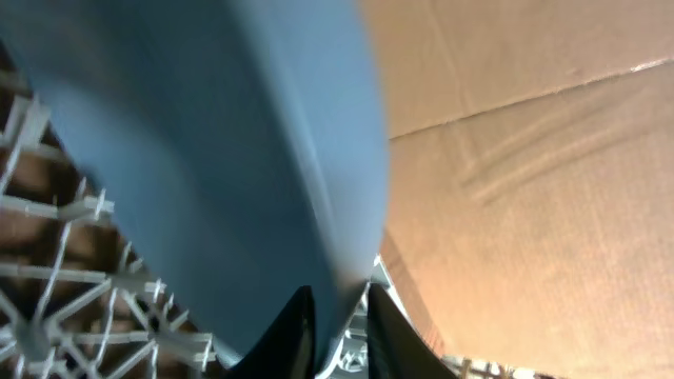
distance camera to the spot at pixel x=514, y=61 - 30.5 cm.
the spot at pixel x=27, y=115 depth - 21.4 cm.
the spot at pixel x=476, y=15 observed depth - 30.2 cm.
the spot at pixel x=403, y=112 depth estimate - 39.3 cm.
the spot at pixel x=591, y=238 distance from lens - 34.9 cm.
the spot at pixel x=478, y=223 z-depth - 41.7 cm.
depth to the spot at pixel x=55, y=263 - 21.7 cm.
